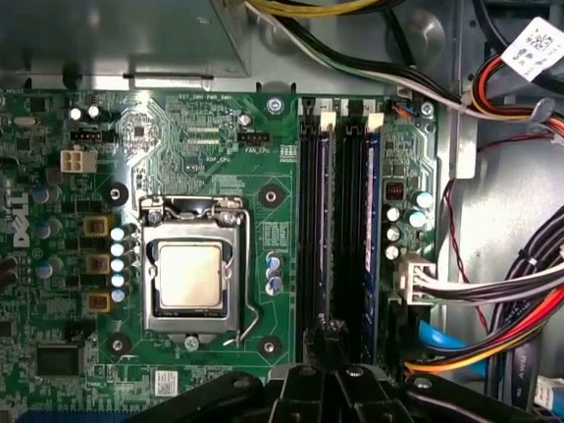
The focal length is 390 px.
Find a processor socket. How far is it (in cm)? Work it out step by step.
Pixel: (192, 272)
Edges: (188, 242), (188, 308)
Apparent size = 308 − 242 = 66 px
True size ≈ 3.2 cm
Depth = focal length × true size / apparent size = 390 × 3.2 / 66 = 18.9 cm
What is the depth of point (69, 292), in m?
0.190
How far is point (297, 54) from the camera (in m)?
0.194
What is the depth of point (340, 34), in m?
0.195
